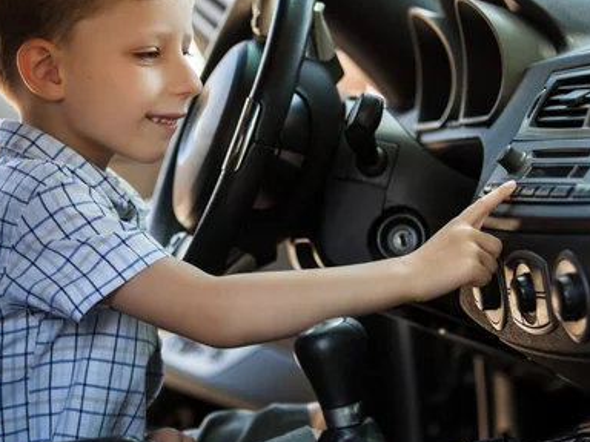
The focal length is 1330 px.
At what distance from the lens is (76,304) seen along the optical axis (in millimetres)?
1058

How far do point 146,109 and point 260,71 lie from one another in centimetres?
15

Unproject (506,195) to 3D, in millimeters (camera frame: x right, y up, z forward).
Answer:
(167, 20, 1056)

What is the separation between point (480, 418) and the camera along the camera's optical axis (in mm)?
1757

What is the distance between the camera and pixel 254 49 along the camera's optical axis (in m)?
1.39

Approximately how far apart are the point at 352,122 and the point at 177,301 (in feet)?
1.04

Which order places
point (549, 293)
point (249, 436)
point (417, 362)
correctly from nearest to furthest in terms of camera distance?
point (549, 293)
point (249, 436)
point (417, 362)

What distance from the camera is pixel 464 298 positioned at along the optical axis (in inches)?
45.5

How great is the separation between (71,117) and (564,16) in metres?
0.46

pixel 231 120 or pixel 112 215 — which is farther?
pixel 231 120

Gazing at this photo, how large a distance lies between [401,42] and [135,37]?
577mm

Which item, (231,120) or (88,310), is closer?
(88,310)

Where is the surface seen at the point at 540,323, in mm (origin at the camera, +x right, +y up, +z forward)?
(186, -78, 1019)

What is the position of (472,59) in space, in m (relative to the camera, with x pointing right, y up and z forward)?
(0.18, 0.17, 1.36)

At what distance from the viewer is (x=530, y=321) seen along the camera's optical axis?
1.03 meters

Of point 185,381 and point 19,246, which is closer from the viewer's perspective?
point 19,246

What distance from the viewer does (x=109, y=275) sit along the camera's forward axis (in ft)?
3.45

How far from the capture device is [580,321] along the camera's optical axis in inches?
38.2

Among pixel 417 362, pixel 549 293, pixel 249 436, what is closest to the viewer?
pixel 549 293

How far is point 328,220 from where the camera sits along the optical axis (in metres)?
1.42

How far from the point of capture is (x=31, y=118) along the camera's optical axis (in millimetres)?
1189

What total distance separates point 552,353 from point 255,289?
0.78ft

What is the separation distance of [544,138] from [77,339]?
1.38ft
